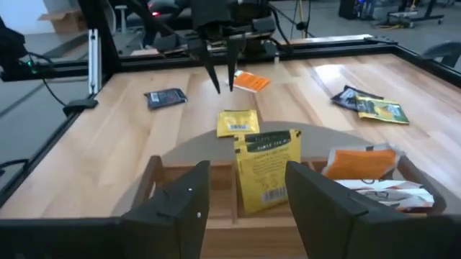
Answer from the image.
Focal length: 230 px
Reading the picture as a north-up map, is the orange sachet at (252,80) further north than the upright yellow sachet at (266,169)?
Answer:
yes
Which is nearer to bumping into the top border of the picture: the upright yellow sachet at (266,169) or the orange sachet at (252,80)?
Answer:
the orange sachet
